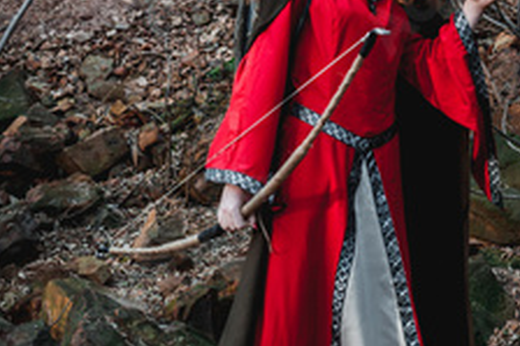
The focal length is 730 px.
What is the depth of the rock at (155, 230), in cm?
459.0
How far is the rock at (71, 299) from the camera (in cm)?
349.6
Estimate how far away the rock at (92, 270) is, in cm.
437.5
